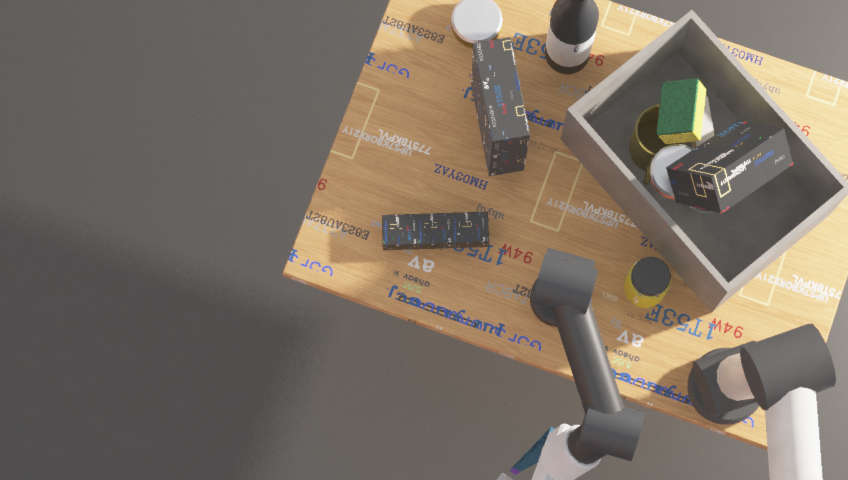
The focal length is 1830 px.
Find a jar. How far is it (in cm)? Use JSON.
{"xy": [647, 282], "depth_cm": 288.6}
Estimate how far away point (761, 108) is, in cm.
291.9
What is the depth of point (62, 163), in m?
3.82
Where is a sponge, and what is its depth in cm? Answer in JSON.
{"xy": [681, 111], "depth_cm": 287.1}
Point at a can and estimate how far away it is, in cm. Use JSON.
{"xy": [476, 21], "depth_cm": 305.4}
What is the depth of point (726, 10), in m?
3.88
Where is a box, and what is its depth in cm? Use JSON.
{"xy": [499, 106], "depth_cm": 283.9}
